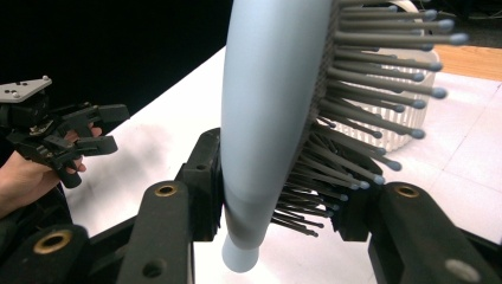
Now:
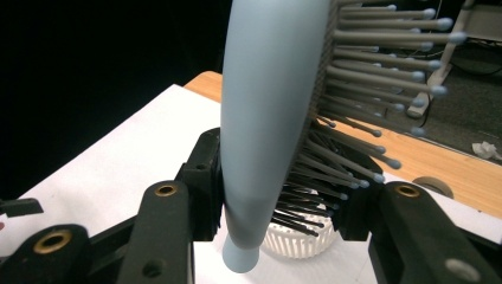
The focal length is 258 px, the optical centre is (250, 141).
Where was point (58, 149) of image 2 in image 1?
hidden
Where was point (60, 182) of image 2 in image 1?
[143, 118]
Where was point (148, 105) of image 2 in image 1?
[215, 56]
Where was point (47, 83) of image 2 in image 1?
[125, 60]
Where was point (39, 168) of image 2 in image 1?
hidden
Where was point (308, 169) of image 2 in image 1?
on the gripper
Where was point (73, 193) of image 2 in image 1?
[155, 124]
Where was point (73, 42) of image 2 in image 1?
[146, 22]
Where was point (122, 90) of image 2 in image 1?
[185, 68]
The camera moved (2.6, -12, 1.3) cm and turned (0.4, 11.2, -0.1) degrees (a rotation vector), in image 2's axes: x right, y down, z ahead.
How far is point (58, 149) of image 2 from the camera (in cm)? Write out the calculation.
Match in image 1: hidden, so can't triangulate
Depth ≈ 104.9 cm
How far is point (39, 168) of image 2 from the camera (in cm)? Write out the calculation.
Match in image 1: hidden, so can't triangulate
Depth ≈ 102.3 cm
